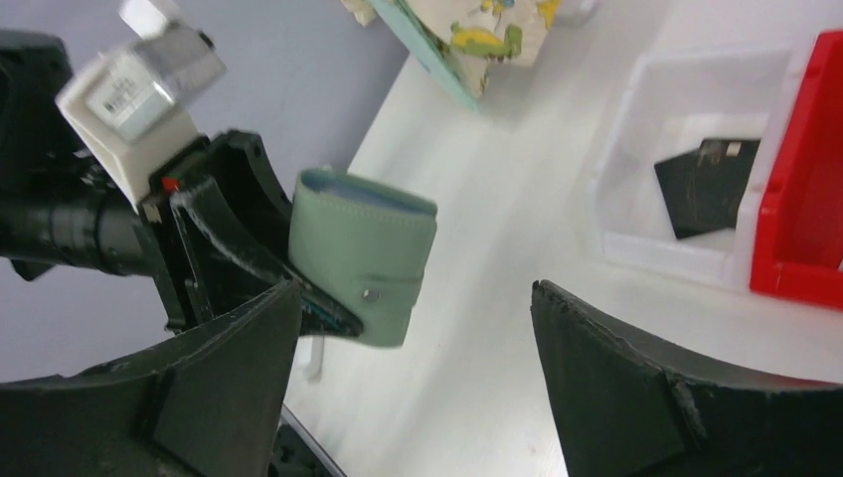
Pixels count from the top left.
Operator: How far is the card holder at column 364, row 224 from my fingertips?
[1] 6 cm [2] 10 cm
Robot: [1] 6 cm
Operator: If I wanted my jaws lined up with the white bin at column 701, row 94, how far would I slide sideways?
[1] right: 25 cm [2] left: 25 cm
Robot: [1] right: 25 cm
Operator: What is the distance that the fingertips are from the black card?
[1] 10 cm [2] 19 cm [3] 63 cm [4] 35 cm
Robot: [4] 35 cm
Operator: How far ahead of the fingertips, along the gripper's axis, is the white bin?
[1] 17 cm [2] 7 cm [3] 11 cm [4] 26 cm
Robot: [4] 26 cm
